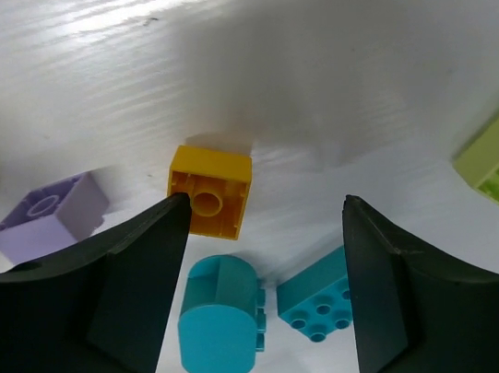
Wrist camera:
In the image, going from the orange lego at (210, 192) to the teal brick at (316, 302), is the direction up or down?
down
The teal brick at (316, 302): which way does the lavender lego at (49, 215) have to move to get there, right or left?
right
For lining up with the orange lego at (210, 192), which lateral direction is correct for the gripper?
left
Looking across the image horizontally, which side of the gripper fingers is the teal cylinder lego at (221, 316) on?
left
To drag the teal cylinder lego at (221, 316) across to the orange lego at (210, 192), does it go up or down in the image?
up
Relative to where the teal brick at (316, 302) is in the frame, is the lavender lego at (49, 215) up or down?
up
